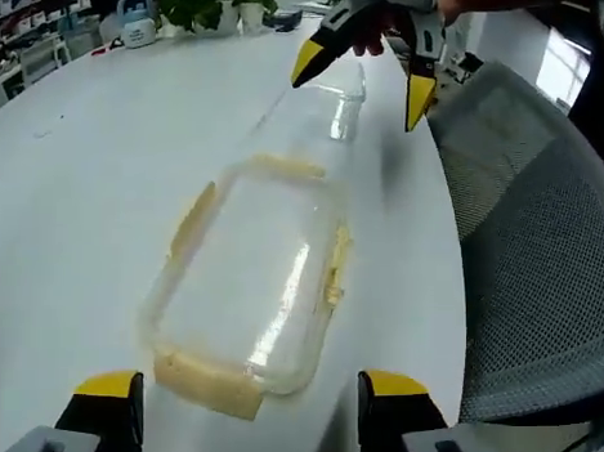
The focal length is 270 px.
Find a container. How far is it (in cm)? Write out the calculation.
Pixel: (241, 301)
Edges: (169, 256), (332, 310)
Size in the image = √((332 − 169)² + (310 − 256)²) = 172 px
Real size ≈ 11.9 cm
Distance = focal length × real size / size in the image = 270 × 11.9 / 172 = 18.7 cm
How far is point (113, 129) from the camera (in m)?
0.310
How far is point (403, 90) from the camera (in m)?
0.410
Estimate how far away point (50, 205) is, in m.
0.228
